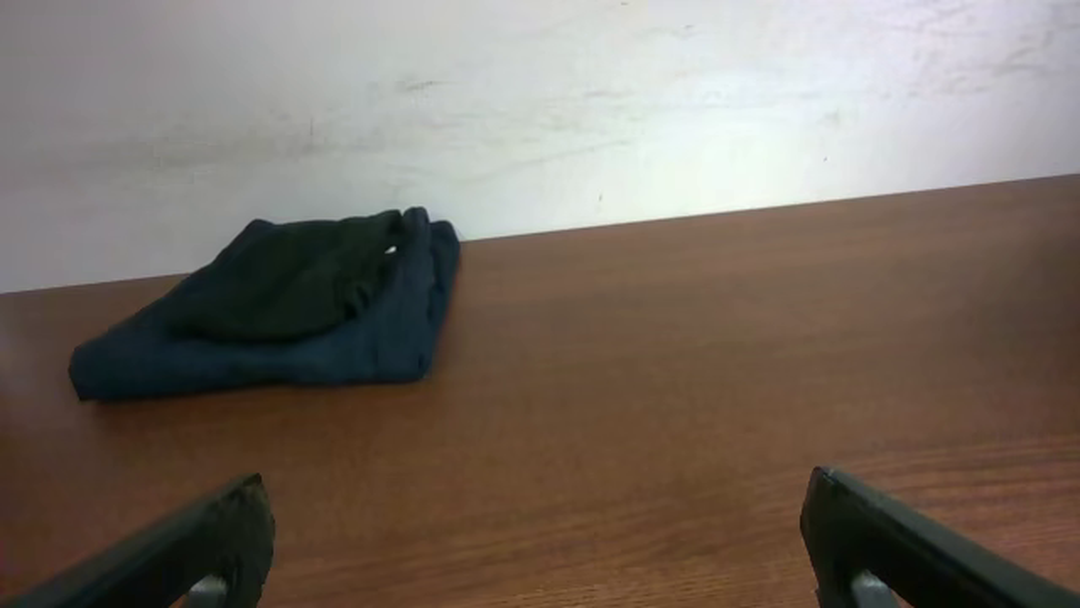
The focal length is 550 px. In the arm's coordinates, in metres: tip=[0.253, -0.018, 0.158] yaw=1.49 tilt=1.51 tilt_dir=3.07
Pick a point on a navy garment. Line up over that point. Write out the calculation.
Navy garment: pixel (132, 363)
Going straight down, the gripper lands: below the picture
Gap right in the picture ≈ -0.308 m
Gap up in the picture ≈ 0.253 m
Picture right, in the arm's axes = (cos(yaw), sin(yaw)) = (cos(1.49), sin(1.49)) = (0.081, 0.997)
Picture up, in the arm's axes = (-sin(yaw), cos(yaw)) = (-0.997, 0.081)
Move = gap right × picture right + gap up × picture up = -0.308 × (0.081, 0.997) + 0.253 × (-0.997, 0.081) = (-0.277, -0.287) m
New position = tip + move = (0.253, -0.018) + (-0.277, -0.287) = (-0.024, -0.305) m
Distance to move = √((-0.277)² + (-0.287)²) = 0.399 m
Lined up before moving (within 0.02 m)? 0.399 ≥ 0.02, so no
